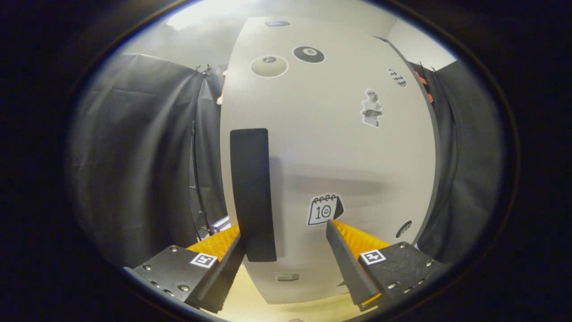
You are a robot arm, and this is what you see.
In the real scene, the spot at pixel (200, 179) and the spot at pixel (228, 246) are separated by seven hundred thirty-four millimetres, point to point.
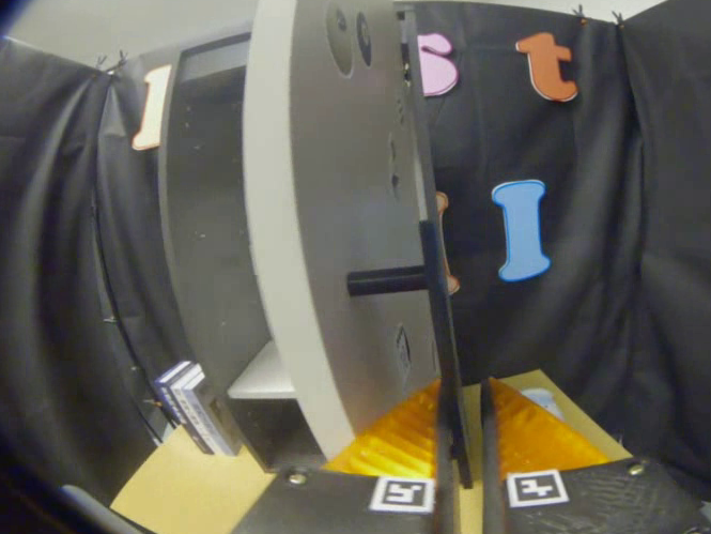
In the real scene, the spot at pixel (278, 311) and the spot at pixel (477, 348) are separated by seven hundred ninety-seven millimetres, point to point.
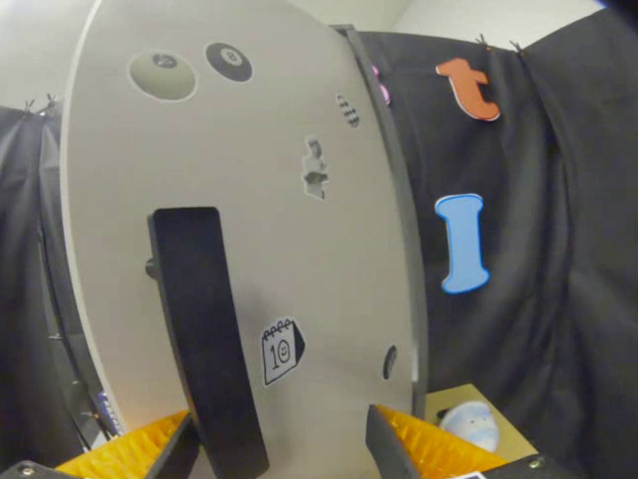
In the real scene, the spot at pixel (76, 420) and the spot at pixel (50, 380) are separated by one hundred ninety-nine millimetres, point to point.
